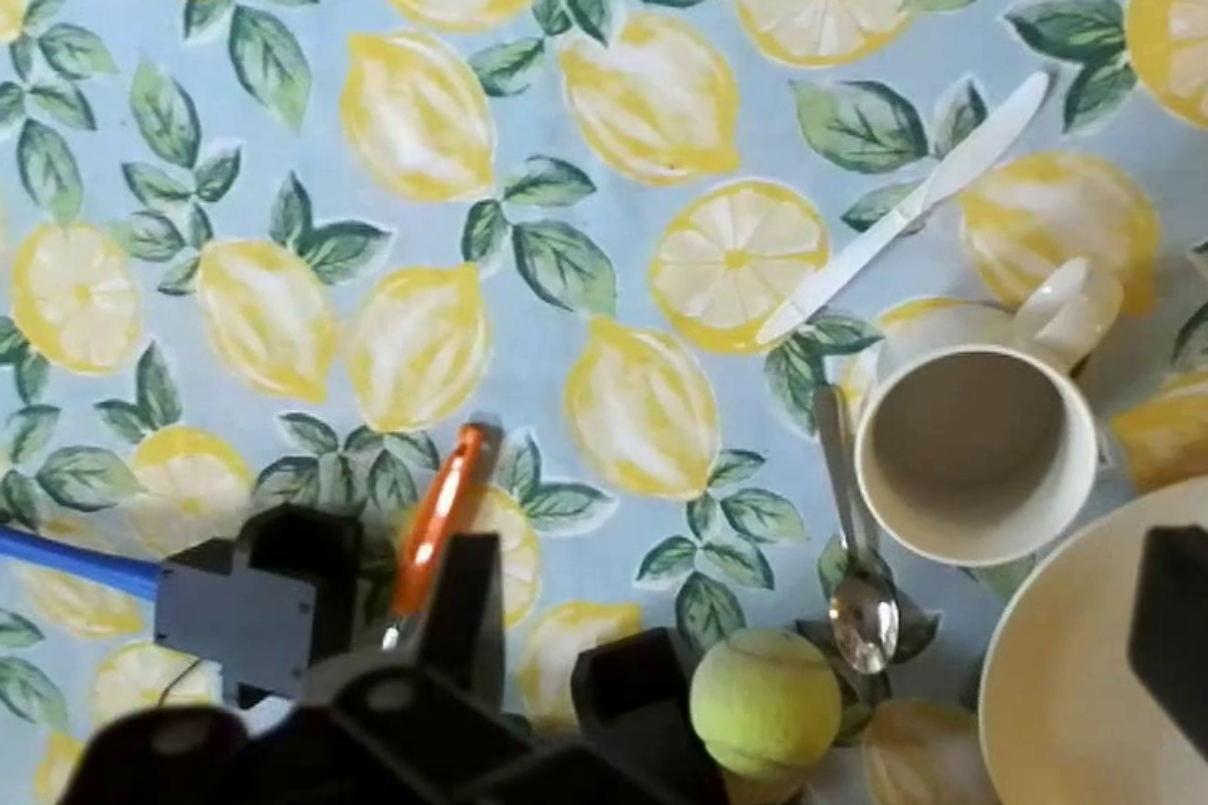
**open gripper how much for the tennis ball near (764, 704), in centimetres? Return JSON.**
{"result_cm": 6}

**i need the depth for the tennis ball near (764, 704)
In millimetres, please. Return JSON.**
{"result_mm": 498}

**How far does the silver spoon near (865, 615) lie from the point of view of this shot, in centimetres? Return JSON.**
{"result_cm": 52}

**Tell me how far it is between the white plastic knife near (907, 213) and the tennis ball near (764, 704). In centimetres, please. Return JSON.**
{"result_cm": 21}

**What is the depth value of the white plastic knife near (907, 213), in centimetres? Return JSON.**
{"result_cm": 49}

